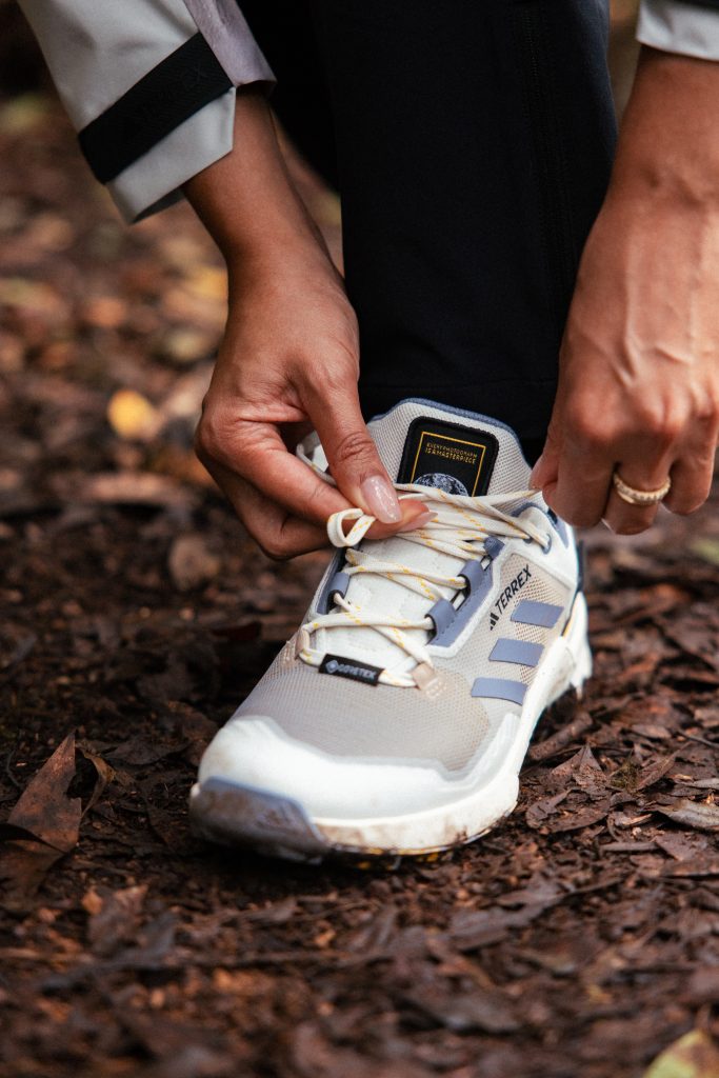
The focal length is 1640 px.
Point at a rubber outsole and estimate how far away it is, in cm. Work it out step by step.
Pixel: (397, 833)
Edges: (210, 839), (591, 671)
Size in pixels = sqrt((591 - 210)^2 + (839 - 671)^2) = 416 px
Physical size ≈ 13.3 cm
Distance = focal length * physical size / size in pixels = 1640 * 13.3 / 416 = 52.4 cm
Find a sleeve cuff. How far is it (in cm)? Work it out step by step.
Pixel: (175, 161)
Edges: (120, 212), (235, 96)
Size in pixels = sqrt((235 - 120)^2 + (212 - 96)^2) = 163 px
Physical size ≈ 5.9 cm
Distance = focal length * physical size / size in pixels = 1640 * 5.9 / 163 = 59.4 cm
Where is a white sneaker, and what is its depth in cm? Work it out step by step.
Pixel: (411, 662)
Edges: (295, 856), (524, 461)
Size in pixels = sqrt((524 - 295)^2 + (856 - 461)^2) = 457 px
Physical size ≈ 15.6 cm
Distance = focal length * physical size / size in pixels = 1640 * 15.6 / 457 = 56.0 cm
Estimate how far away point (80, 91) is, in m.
0.603
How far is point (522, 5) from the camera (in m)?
0.549
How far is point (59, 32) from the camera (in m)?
0.590
